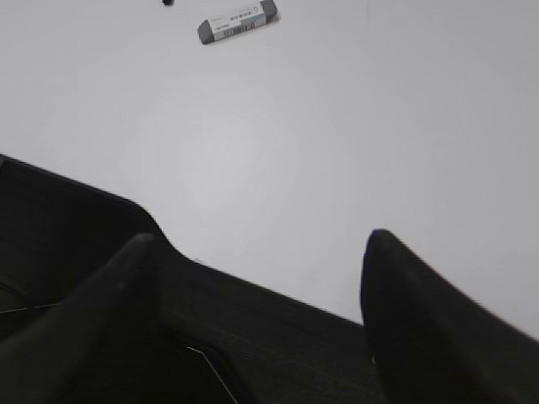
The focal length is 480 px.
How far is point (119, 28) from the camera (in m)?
0.390
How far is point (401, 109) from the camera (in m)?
0.353
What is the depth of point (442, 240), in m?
0.317
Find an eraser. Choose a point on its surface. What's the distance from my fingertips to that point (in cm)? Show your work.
Where the fingertips would meet: at (262, 269), depth ~ 12.1 cm
Eraser: at (247, 18), depth ~ 37.6 cm
Ahead = object depth - fingertip depth = 37.6 - 12.1 = 25.5 cm
Right of the fingertips ~ -1.4 cm
Down from the fingertips ~ -14.3 cm
Distance = sqrt(ahead**2 + right**2 + down**2) = sqrt(25.5**2 + (-1.4)**2 + (-14.3)**2) = 29.3 cm
